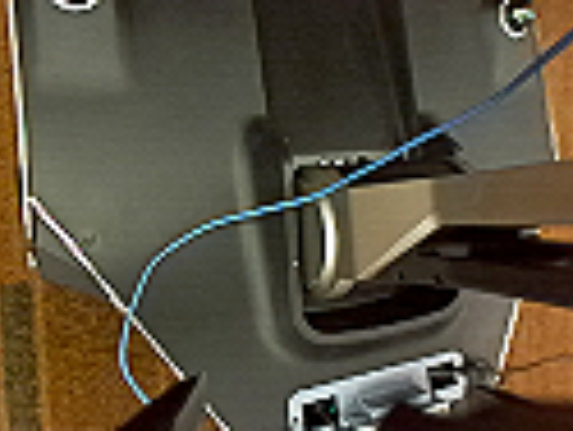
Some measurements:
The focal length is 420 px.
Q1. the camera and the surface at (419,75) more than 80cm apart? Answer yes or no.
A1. no

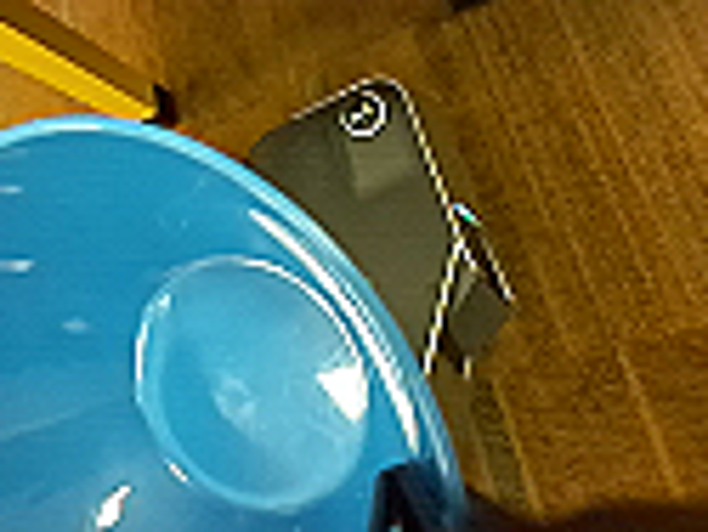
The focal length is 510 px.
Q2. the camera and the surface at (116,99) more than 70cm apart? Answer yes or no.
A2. yes

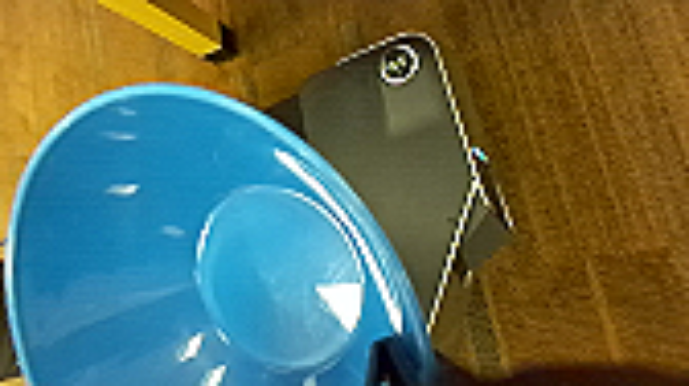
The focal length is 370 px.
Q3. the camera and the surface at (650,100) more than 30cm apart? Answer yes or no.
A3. yes

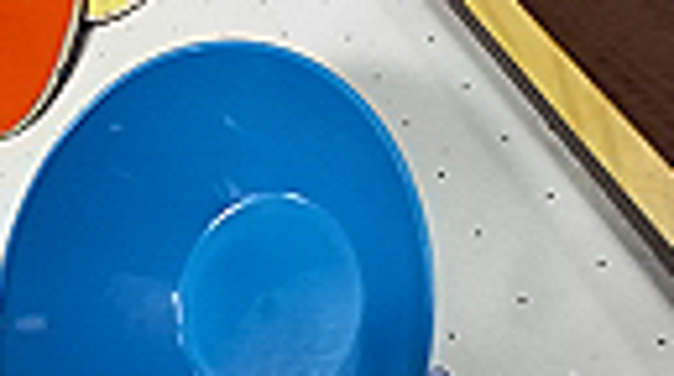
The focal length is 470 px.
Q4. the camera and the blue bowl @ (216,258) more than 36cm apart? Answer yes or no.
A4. no

